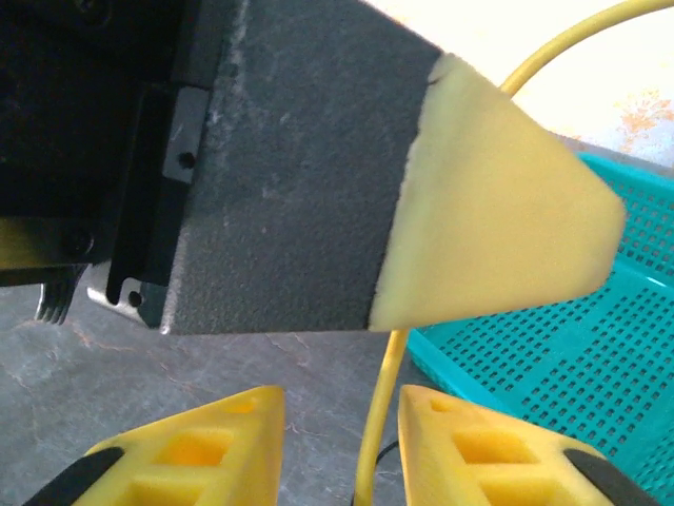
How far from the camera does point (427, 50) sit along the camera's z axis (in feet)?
0.160

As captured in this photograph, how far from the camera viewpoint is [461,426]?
0.071 metres

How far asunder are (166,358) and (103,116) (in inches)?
17.45

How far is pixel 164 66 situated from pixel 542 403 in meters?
0.412

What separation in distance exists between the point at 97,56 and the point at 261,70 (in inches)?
1.06

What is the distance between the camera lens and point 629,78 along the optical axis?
443 millimetres

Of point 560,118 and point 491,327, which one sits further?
point 560,118

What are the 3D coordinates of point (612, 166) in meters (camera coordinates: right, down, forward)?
(0.310, -0.096, 0.466)

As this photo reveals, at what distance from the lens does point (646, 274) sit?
47.0 cm

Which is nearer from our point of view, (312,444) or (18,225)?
(18,225)

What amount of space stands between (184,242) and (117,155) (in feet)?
0.076

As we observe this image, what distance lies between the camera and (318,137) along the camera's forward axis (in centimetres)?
5.3

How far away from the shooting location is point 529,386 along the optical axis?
1.275ft

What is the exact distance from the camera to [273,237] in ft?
0.184

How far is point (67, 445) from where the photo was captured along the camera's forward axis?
392 millimetres

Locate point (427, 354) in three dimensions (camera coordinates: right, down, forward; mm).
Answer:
(65, 79, 311)
